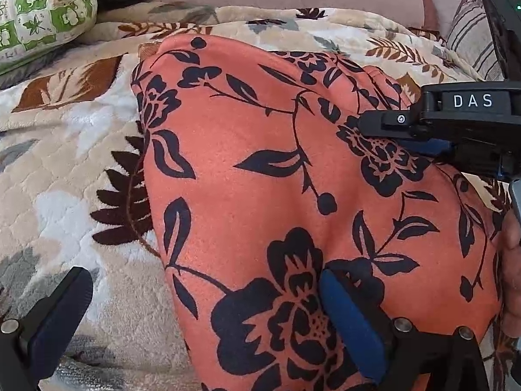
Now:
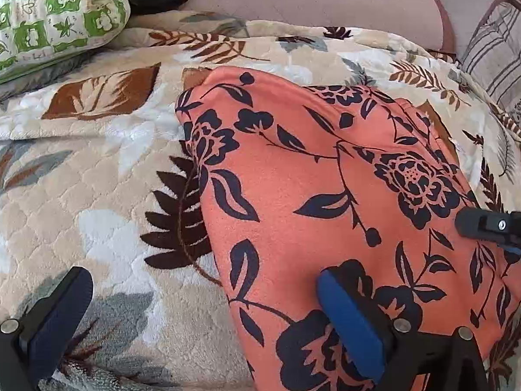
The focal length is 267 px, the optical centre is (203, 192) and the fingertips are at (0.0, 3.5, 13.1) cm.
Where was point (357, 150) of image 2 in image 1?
[321, 105]
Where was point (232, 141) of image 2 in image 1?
[175, 100]
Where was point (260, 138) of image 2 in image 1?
[205, 89]
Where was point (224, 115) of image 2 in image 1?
[169, 78]
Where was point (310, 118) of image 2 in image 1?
[266, 74]
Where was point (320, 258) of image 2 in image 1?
[264, 219]
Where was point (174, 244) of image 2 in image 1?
[121, 220]
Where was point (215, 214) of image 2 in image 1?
[154, 176]
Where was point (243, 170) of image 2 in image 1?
[182, 127]
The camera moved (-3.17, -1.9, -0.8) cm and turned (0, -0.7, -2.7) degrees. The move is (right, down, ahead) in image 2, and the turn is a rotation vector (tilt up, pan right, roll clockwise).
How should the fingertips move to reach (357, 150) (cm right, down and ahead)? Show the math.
Same point in image 1: (321, 105)
Lens distortion: too large to triangulate
Depth by eye ≈ 16.7 cm
Right of the camera ≈ 11.1 cm
Down from the camera ≈ -3.0 cm
From the fingertips = (right, down, depth) − fingertips = (11.1, -3.0, 16.7) − (0.0, 3.5, 13.1) = (11.1, -6.5, 3.6) cm
Between the fingers? no
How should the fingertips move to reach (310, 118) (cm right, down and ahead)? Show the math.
Same point in image 1: (266, 74)
Lens distortion: too large to triangulate
Depth by eye ≈ 17.9 cm
Right of the camera ≈ 7.9 cm
Down from the camera ≈ -5.4 cm
From the fingertips = (right, down, depth) − fingertips = (7.9, -5.4, 17.9) − (0.0, 3.5, 13.1) = (7.9, -8.9, 4.8) cm
Between the fingers? no
